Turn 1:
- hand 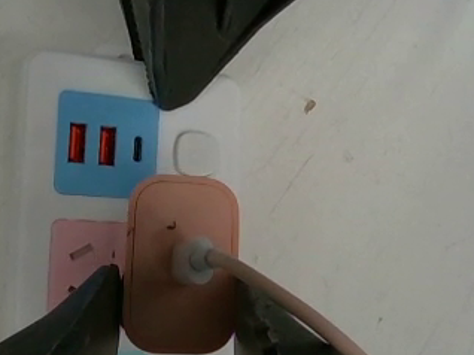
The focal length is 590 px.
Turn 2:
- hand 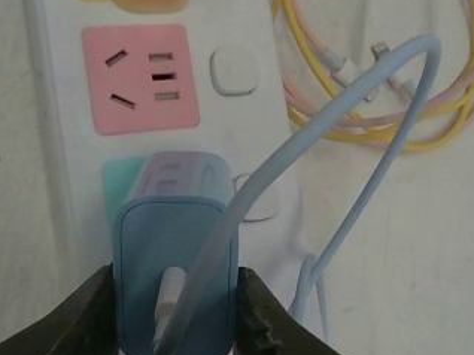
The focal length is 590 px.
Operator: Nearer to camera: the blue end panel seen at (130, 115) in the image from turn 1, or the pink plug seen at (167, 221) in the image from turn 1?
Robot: The pink plug.
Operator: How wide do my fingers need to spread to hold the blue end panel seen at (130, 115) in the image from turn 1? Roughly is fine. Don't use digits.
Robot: Thirty-three millimetres.
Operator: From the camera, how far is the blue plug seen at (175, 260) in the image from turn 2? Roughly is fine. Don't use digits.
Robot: One hundred thirty-four millimetres.
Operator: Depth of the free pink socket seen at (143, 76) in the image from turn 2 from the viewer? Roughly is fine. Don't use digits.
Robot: One hundred seventy-seven millimetres.
